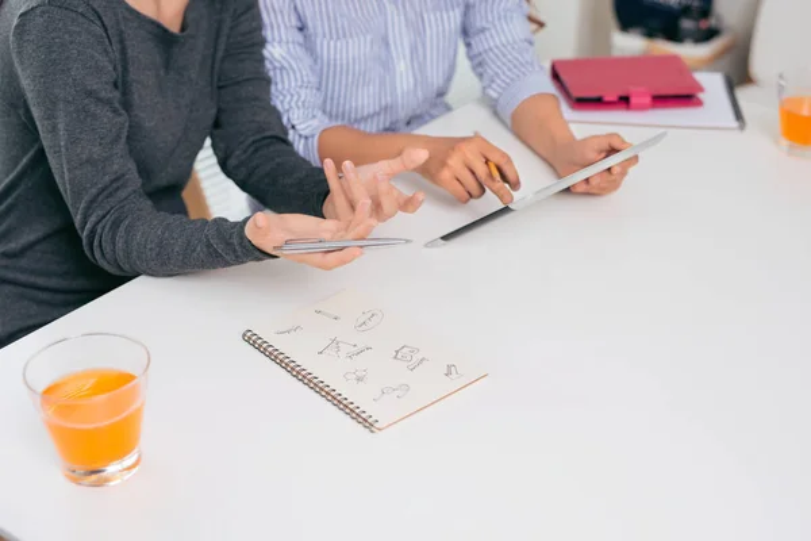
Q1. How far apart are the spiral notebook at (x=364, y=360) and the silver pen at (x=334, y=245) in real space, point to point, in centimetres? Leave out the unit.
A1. 10.8

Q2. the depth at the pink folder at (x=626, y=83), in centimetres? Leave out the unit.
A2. 179.1

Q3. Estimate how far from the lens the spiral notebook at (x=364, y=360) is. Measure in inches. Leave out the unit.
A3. 50.7

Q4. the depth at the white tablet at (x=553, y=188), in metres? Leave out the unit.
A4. 1.490

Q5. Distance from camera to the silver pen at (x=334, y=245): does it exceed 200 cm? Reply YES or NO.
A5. NO

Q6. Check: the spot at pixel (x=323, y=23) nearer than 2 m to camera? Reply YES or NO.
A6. YES

